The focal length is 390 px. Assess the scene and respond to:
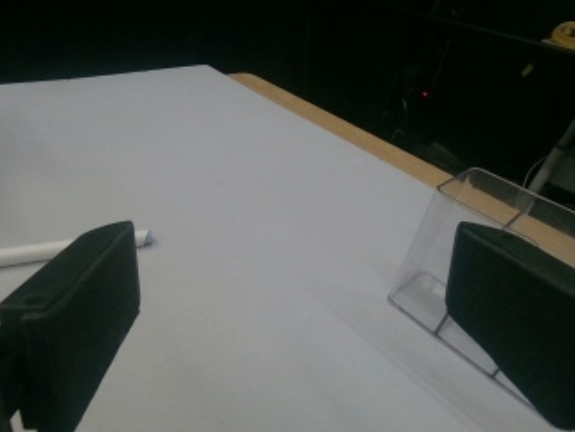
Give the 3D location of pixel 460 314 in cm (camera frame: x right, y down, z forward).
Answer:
(3.9, 2.2, 9.2)

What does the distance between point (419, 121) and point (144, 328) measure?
2.144 m

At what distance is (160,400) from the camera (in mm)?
210

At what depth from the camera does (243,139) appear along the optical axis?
495 mm

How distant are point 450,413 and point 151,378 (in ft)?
0.584

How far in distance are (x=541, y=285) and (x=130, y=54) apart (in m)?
0.826

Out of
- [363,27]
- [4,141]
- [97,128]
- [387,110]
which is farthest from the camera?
[387,110]

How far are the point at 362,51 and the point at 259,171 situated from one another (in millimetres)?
1448

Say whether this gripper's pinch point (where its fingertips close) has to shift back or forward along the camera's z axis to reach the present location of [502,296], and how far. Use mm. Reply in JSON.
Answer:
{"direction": "back", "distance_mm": 31}

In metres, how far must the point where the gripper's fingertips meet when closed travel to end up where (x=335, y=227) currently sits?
0.267

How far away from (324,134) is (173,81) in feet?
0.887

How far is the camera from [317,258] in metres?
0.333

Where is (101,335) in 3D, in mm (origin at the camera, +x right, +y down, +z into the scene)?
(-35, 23, 71)

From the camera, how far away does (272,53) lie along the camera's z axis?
1.139m

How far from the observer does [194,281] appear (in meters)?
0.285

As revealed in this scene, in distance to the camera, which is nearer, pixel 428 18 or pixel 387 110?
pixel 428 18

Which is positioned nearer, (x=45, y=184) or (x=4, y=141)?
(x=45, y=184)

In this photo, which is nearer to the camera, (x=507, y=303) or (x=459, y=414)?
(x=507, y=303)

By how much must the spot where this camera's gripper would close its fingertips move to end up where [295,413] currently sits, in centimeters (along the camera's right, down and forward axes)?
(0.6, 10.5, 10.9)

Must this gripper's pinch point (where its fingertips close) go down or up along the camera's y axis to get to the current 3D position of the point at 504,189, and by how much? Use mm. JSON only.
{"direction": "up", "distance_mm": 24}

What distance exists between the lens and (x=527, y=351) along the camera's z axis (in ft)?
0.253

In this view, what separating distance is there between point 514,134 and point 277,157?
1660 mm

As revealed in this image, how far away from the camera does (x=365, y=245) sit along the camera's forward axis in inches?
14.23

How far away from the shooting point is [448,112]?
2.025m

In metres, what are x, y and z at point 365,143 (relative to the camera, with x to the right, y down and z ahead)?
(0.115, -0.109, 0.596)

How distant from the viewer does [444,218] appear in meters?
0.251

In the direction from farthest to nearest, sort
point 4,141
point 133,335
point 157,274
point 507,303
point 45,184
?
point 4,141, point 45,184, point 157,274, point 133,335, point 507,303
